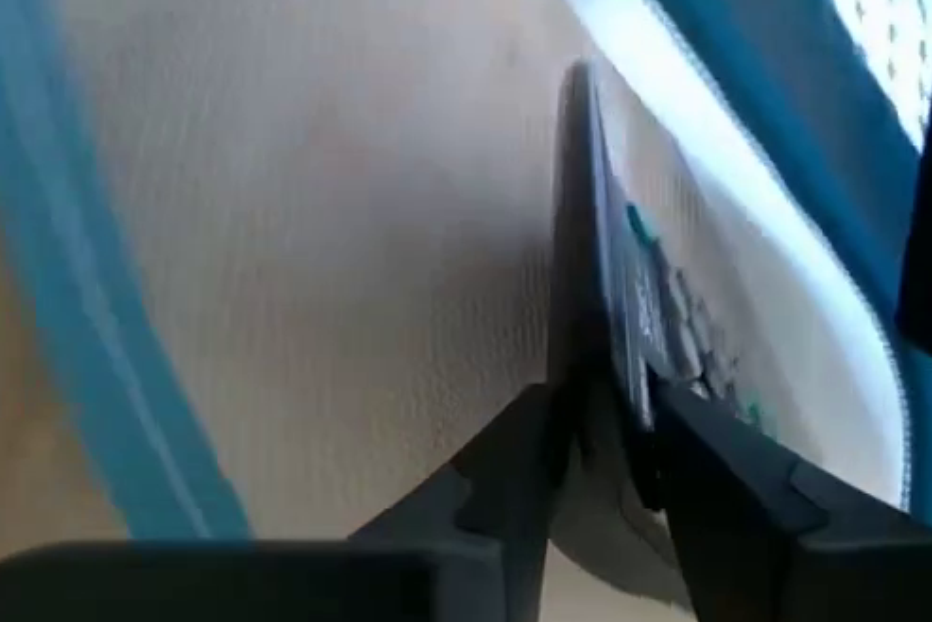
Tell me whether the pouch located at (326, 212) is left or right of the end effector.
Answer:
left
What's the along-axis gap between the gripper tips and the pouch located at (326, 212)? In centimeters, please.
Answer:
5.5 cm
